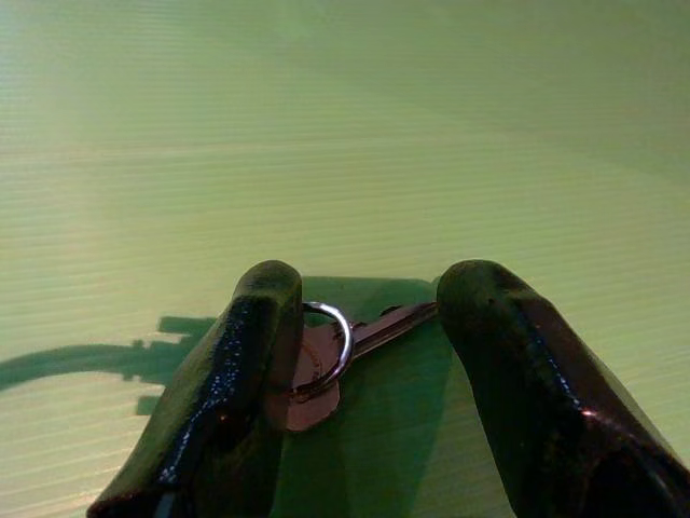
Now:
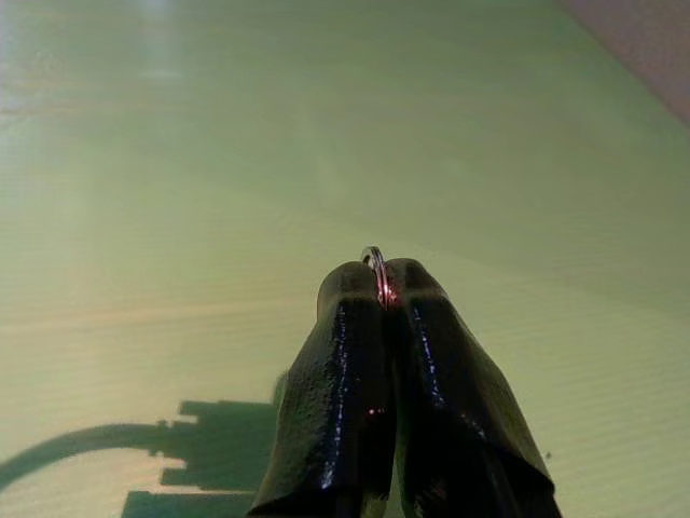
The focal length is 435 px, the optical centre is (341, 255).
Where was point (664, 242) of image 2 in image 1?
out of view
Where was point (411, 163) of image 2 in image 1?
out of view
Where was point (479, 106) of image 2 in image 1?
out of view
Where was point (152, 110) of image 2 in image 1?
out of view
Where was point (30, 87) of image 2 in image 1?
out of view
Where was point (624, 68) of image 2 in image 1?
out of view
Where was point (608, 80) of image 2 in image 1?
out of view
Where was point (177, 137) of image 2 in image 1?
out of view
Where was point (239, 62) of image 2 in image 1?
out of view
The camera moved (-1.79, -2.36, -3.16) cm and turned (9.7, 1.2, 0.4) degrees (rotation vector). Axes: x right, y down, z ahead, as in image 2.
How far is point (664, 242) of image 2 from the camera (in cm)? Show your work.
Match in image 1: out of view, so can't triangulate
Depth by eye ≈ 20.4 cm
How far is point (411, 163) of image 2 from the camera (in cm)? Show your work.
Match in image 1: out of view, so can't triangulate
Depth by eye ≈ 20.7 cm
